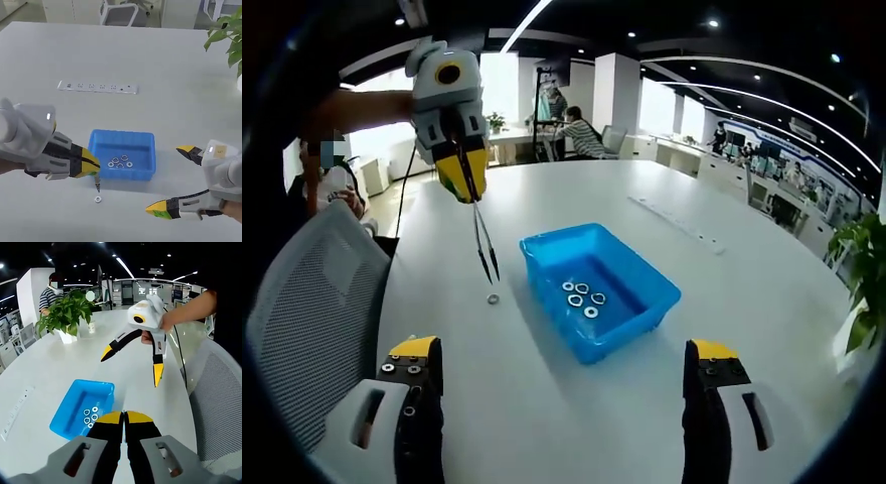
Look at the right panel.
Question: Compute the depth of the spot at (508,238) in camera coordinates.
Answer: 14.3 inches.

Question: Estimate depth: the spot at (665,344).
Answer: 7.8 inches.

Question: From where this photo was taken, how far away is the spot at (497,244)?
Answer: 13.6 inches.

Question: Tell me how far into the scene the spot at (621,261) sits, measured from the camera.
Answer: 10.7 inches.

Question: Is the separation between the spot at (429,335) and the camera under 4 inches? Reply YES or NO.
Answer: NO.

